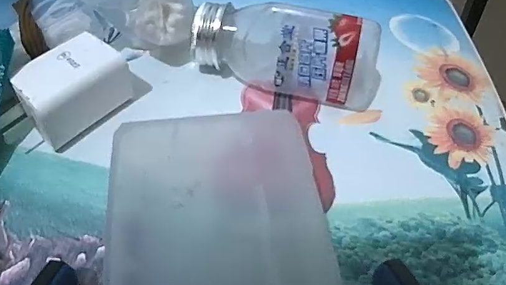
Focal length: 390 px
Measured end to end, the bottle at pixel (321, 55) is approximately 8.3 cm.
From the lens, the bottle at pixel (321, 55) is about 15.2 cm away.
